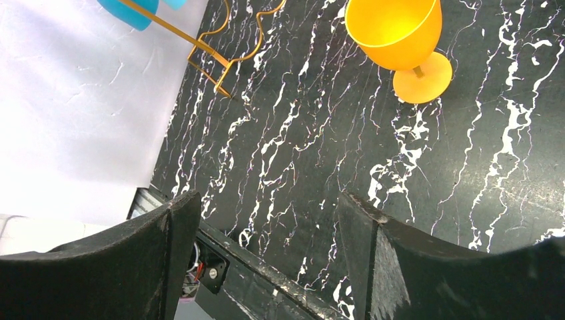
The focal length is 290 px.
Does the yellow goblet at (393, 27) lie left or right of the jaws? Right
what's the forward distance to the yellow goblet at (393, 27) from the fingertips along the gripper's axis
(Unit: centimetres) 24 cm
